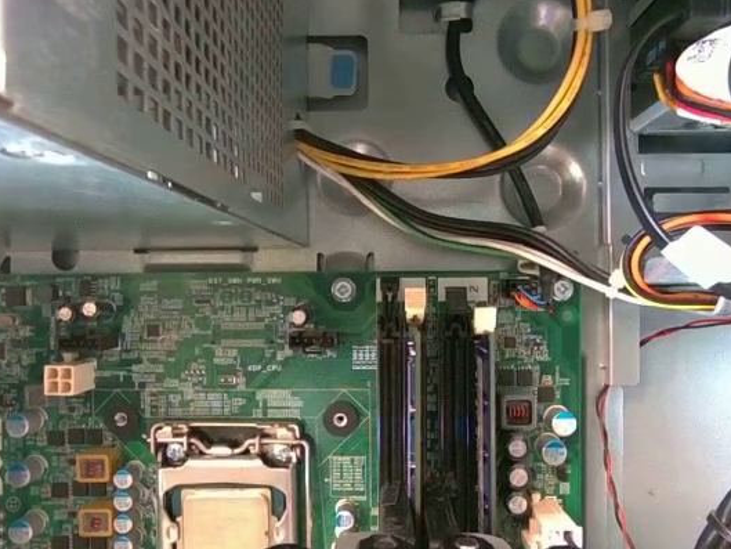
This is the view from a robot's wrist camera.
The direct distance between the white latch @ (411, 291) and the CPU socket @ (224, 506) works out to 94 millimetres.
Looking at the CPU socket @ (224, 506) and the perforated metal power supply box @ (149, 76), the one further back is the CPU socket.
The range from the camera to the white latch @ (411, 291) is 165 millimetres.
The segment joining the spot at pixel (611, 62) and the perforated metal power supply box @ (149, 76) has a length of 166 millimetres.
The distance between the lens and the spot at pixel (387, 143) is 195 millimetres.
